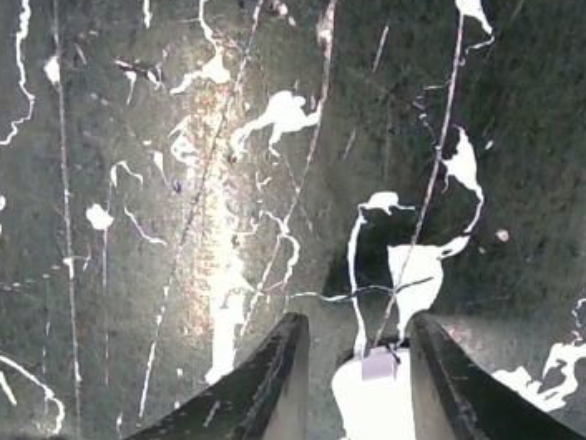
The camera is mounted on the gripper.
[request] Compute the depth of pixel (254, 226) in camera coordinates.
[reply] 16.0 cm
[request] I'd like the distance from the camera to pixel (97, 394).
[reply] 18.8 cm
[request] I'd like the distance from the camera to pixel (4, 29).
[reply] 16.0 cm
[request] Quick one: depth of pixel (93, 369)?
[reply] 18.5 cm
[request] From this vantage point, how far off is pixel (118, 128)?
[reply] 16.0 cm
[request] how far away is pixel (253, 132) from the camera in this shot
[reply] 15.2 cm
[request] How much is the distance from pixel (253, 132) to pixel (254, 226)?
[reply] 2.3 cm
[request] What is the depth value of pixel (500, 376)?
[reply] 15.6 cm
